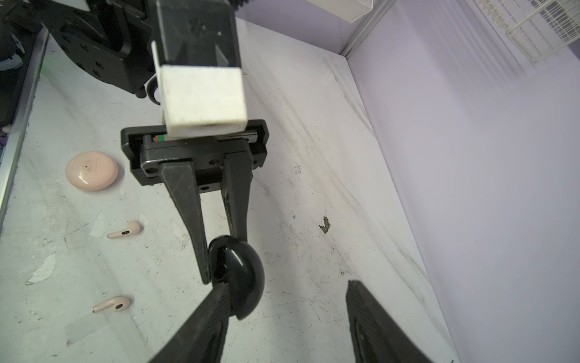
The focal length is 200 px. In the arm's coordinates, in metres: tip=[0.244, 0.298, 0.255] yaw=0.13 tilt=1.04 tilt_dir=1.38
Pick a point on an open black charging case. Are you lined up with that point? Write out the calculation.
Open black charging case: at (243, 276)
Where the gripper would land if lowered vertically: (257, 294)
Gap right in the image ≈ -0.011 m
Gap up in the image ≈ 0.008 m
Image right, in the arm's axes = (cos(yaw), sin(yaw)) = (cos(0.13), sin(0.13)) = (0.992, 0.130)
Image up, in the arm's axes = (-sin(yaw), cos(yaw)) = (-0.130, 0.992)
Move = gap right × image right + gap up × image up = -0.011 × (0.992, 0.130) + 0.008 × (-0.130, 0.992) = (-0.012, 0.007) m
Goal = tip + move = (0.244, 0.298) + (-0.012, 0.007) = (0.232, 0.305) m
Distance to move = √((-0.012)² + 0.007²) = 0.014 m
Lined up (within 0.02 m)? 0.014 < 0.02, so yes
